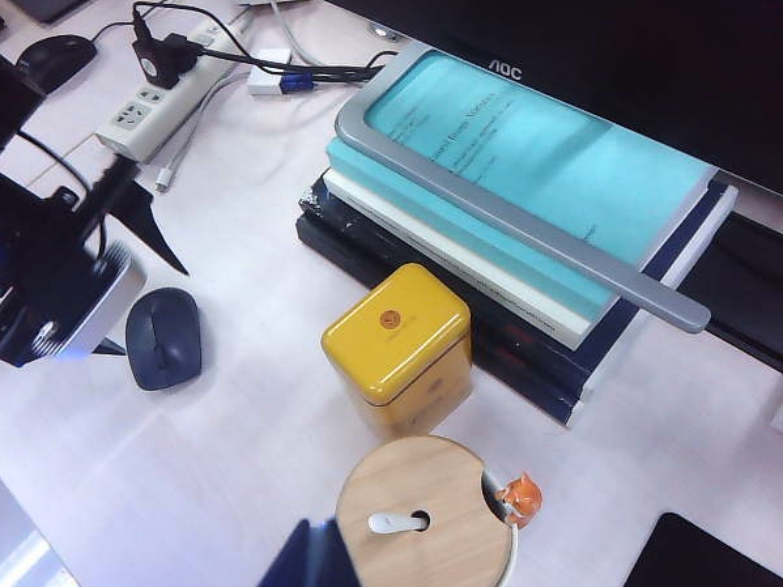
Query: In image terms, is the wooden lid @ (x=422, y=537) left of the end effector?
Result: No
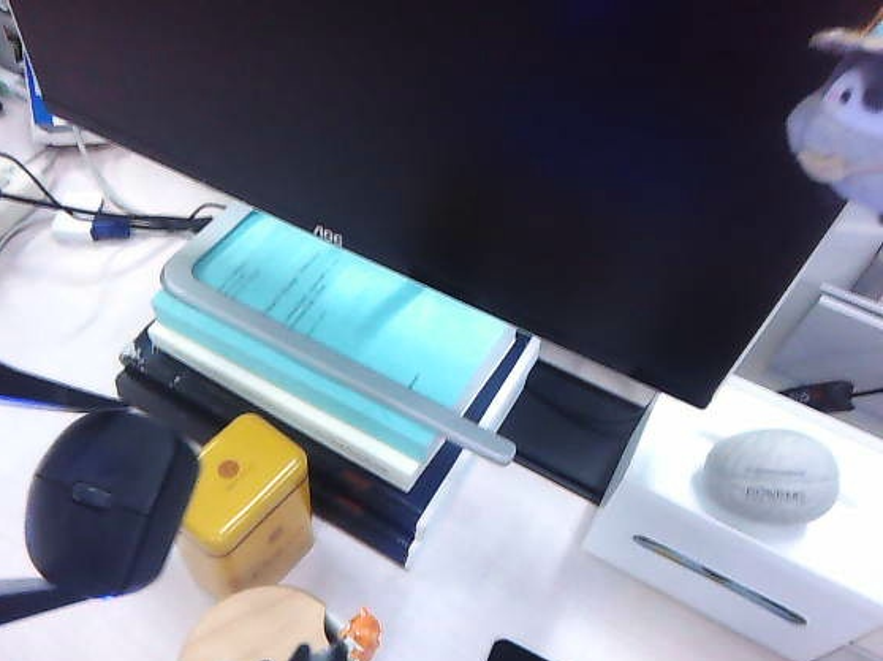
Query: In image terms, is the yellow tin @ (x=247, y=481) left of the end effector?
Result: Yes
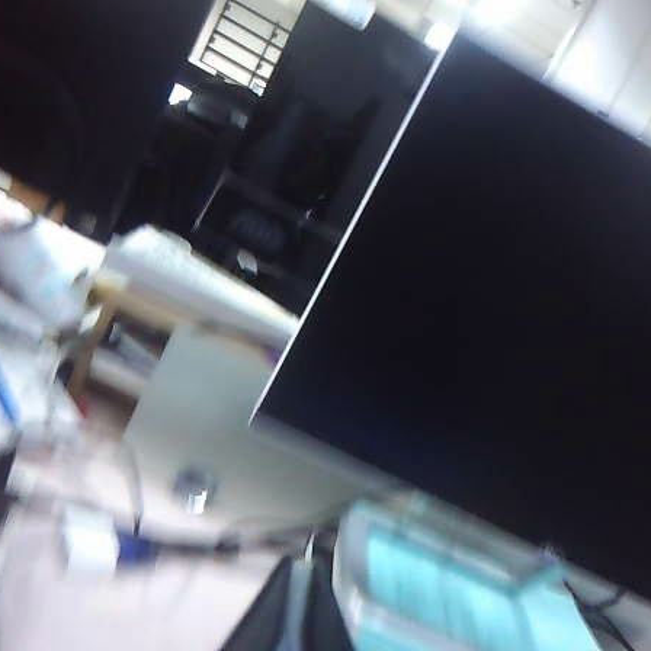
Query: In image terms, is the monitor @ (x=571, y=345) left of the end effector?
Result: No
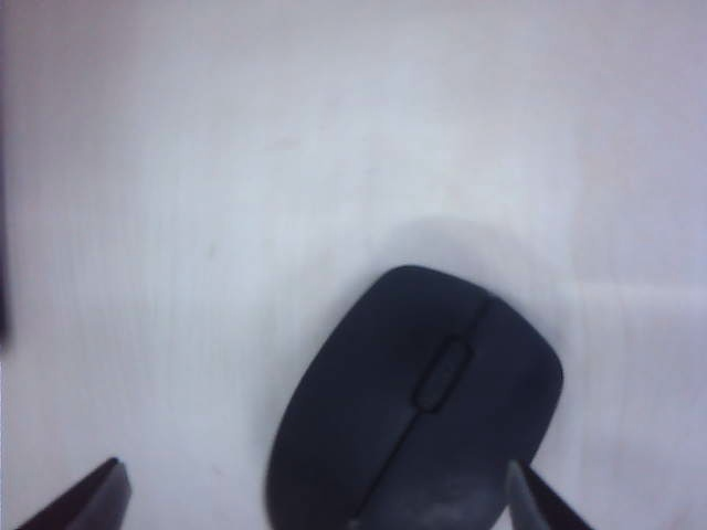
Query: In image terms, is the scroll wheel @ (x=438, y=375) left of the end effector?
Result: No
